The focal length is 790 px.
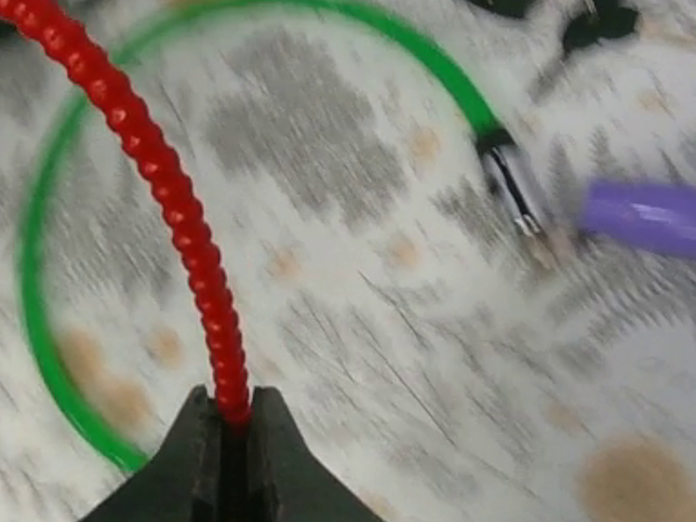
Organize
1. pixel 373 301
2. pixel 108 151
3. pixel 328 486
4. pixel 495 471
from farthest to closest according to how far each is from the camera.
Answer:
pixel 108 151, pixel 373 301, pixel 495 471, pixel 328 486

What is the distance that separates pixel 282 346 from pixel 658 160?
0.204m

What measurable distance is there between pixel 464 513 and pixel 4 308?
0.276 metres

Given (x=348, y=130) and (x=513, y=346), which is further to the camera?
(x=348, y=130)

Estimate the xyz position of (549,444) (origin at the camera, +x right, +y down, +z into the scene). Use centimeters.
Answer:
(9.3, 8.6, 37.8)

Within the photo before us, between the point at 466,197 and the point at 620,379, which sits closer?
the point at 620,379

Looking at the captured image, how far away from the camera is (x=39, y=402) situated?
417 mm

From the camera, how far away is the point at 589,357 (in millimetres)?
385

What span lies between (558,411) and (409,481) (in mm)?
77

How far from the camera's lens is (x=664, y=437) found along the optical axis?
0.372m

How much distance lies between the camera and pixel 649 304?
0.388 metres

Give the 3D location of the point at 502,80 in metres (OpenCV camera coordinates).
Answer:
(0.078, -0.092, 0.426)

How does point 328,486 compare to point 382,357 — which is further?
point 382,357

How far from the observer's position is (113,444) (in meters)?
0.399

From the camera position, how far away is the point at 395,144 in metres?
0.426

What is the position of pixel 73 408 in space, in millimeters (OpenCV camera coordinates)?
(-147, 79, 403)

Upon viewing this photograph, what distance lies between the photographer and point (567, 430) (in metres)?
0.378

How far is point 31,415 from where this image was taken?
415 mm

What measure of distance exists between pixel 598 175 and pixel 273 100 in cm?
17.4

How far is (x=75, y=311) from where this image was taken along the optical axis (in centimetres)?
42.7

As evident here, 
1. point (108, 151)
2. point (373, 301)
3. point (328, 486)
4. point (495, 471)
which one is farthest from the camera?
point (108, 151)

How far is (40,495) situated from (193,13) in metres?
0.289

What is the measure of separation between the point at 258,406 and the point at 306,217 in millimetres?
300
